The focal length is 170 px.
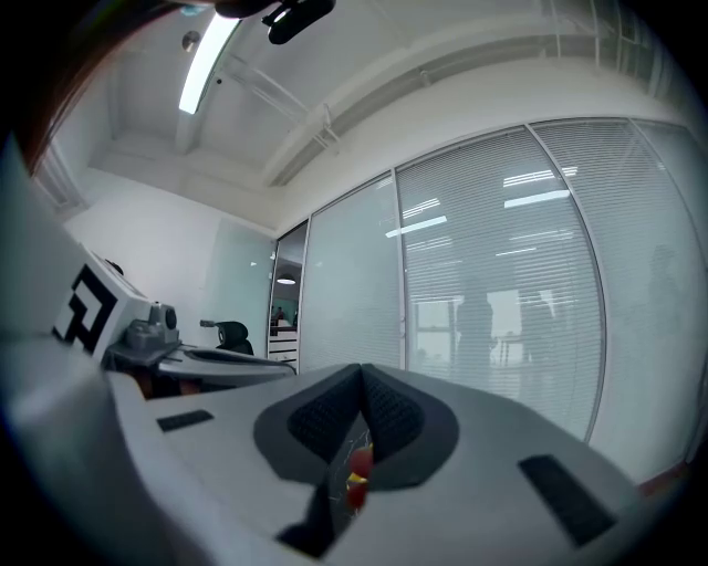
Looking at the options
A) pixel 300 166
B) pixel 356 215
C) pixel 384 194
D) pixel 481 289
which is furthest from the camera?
pixel 300 166

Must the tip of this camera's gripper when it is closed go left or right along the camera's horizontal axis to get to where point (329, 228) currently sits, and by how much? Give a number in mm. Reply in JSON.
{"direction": "left", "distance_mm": 268}

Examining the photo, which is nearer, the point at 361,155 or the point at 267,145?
the point at 361,155

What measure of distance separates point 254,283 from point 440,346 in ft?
7.055

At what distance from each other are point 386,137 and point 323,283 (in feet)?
5.053

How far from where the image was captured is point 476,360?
2.130 ft

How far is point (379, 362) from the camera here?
0.973 meters

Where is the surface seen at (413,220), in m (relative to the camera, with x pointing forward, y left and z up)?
(1.015, -0.357, 0.395)

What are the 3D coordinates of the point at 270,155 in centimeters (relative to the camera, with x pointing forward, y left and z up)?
(205.5, 136.7, 197.1)

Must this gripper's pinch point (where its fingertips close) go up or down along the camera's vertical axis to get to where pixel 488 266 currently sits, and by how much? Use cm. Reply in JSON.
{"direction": "up", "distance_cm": 12.3}

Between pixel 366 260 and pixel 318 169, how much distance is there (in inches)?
65.82

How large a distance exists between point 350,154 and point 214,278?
211.0 centimetres

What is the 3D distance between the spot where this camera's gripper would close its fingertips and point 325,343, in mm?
1264

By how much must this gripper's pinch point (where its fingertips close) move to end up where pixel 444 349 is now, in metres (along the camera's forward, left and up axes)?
(0.654, -0.446, -0.298)

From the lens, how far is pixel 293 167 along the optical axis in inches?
88.27

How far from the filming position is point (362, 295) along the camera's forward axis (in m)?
1.148

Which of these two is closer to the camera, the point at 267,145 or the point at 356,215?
the point at 356,215

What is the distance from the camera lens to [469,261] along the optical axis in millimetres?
760

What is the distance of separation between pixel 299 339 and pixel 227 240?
154.7 centimetres

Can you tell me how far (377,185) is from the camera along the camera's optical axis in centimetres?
126.8

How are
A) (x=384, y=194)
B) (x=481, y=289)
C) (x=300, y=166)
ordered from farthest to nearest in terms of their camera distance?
(x=300, y=166) > (x=384, y=194) > (x=481, y=289)

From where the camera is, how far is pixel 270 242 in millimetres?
2207

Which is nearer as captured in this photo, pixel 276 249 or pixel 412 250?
pixel 412 250

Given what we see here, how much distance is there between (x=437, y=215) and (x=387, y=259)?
418 mm

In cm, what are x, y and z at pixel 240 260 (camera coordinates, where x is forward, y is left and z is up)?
(185.2, 149.2, 26.7)

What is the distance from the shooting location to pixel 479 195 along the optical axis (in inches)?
29.74

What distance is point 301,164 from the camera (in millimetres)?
2213
